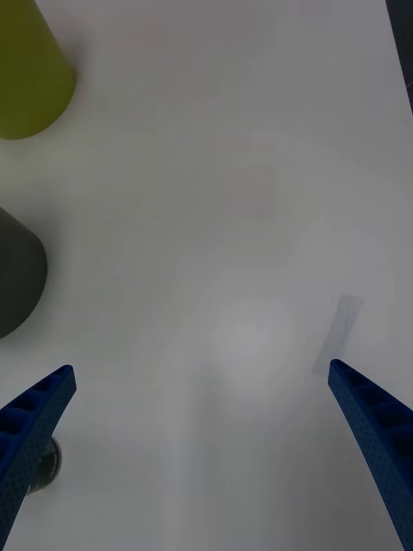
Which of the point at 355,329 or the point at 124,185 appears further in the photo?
the point at 124,185

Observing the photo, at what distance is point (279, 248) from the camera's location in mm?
354

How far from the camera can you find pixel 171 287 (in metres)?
0.37

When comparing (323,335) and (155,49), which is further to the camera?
(155,49)

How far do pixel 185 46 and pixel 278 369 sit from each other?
44.3cm

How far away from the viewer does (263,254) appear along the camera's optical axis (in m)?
0.36

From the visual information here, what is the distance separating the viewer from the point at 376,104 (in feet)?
1.24

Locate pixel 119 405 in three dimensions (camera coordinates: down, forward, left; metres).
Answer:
(0.130, 0.341, 0.087)

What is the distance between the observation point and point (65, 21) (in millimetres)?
535

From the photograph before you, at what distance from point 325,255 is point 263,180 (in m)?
0.11

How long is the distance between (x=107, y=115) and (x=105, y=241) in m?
0.19

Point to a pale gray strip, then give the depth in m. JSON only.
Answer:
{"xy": [338, 335], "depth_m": 0.318}

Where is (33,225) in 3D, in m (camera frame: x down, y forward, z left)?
(-0.067, 0.433, 0.222)

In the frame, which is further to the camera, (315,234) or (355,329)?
(315,234)

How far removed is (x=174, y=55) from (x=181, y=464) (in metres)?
0.51

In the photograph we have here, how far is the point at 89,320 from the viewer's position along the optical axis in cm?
37.6

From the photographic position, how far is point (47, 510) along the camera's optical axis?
0.33 meters

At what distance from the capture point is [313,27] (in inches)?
16.84
